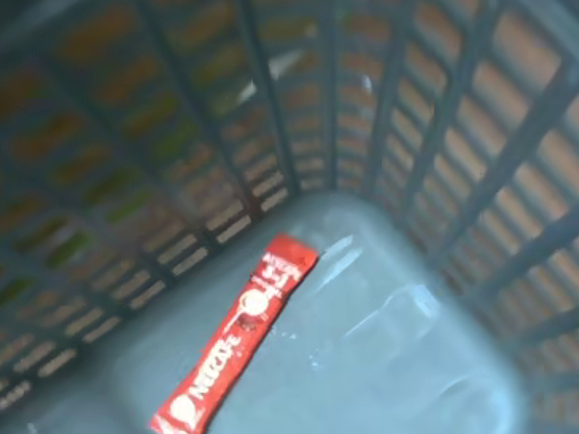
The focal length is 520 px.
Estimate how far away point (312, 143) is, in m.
0.31
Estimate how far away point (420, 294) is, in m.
0.35
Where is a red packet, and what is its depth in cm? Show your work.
Position in the image: (182, 417)
Opposite edges: (218, 330), (254, 353)
Apparent size = √((254 - 218)² + (353 - 330)²) = 43 px
Actual size ≈ 2.9 cm
Distance = focal length · actual size / apparent size = 520 · 2.9 / 43 = 35.1 cm
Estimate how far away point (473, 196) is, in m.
0.24
